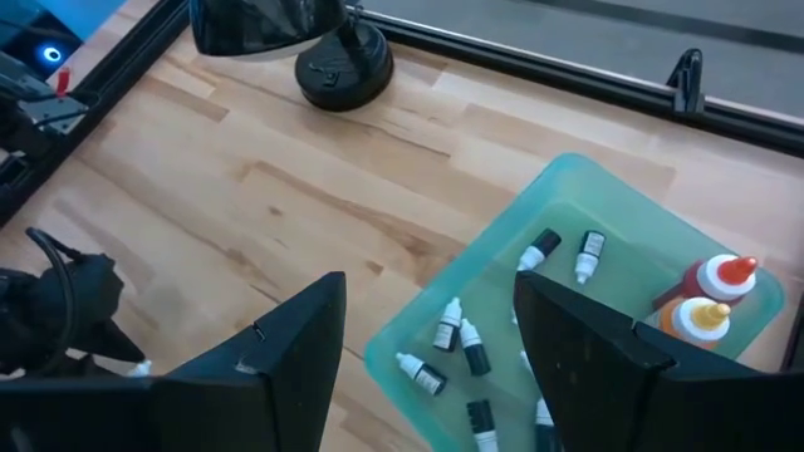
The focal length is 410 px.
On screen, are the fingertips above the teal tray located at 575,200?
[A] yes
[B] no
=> B
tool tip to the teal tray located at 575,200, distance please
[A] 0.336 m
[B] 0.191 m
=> A
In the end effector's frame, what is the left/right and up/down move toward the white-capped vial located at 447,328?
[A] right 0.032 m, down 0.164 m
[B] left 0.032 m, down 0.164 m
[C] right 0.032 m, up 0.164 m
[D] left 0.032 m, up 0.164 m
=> A
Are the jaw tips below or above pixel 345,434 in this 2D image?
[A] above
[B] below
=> A
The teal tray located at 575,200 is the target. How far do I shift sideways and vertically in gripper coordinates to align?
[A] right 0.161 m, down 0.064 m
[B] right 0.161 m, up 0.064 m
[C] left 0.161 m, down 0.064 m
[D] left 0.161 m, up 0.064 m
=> A
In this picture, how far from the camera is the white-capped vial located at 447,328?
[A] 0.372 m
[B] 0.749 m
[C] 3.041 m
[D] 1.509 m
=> A
